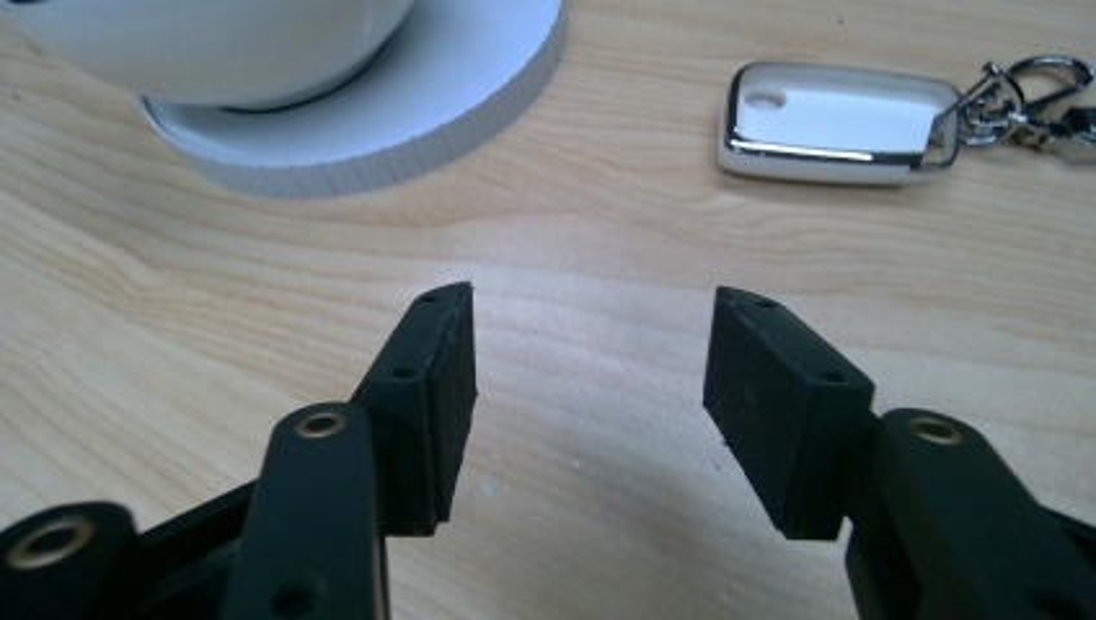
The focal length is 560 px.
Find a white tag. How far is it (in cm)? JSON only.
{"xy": [823, 122], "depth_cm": 16.7}
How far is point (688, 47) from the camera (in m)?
0.210
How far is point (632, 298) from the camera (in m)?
0.158
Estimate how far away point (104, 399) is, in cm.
15.9
